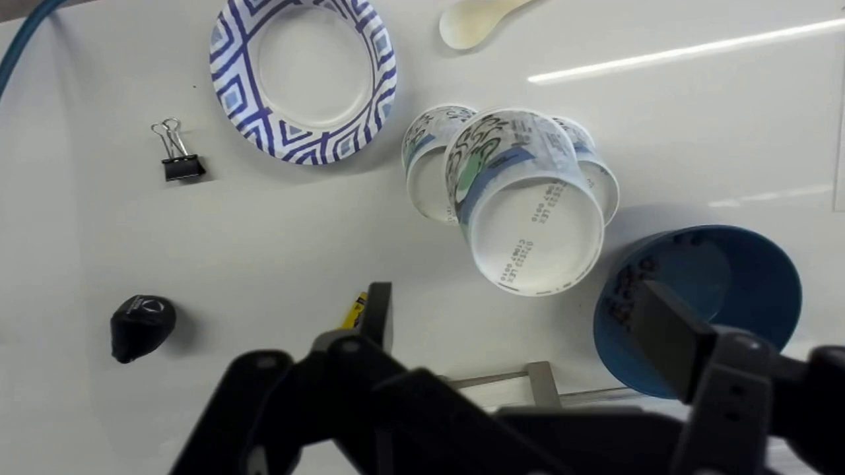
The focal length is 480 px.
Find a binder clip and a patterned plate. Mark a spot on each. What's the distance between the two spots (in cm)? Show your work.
Binder clip: pixel (183, 167), depth: about 45.0 cm
Patterned plate: pixel (304, 60), depth: about 41.9 cm
Gap across the image: about 14.9 cm
Depth gap = 45.0 - 41.9 = 3.1 cm
Total distance = sqrt(gap across the image^2 + depth gap^2) = sqrt(14.9^2 + 3.1^2) = 15.2 cm
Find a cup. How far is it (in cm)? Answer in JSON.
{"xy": [523, 203], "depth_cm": 21.7}
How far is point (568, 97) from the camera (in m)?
0.424
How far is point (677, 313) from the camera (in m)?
0.137
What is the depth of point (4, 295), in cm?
52.8
